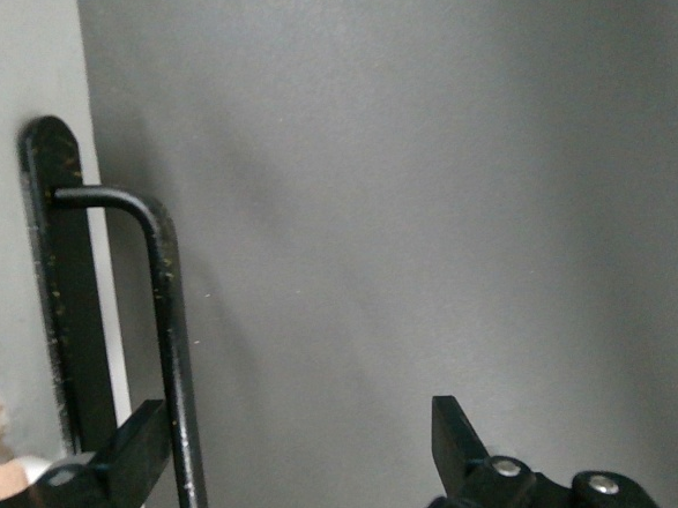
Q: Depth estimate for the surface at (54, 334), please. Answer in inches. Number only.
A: 5.5
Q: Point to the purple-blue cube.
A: Not in view.
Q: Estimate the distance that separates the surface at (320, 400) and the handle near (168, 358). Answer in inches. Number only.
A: 7.0
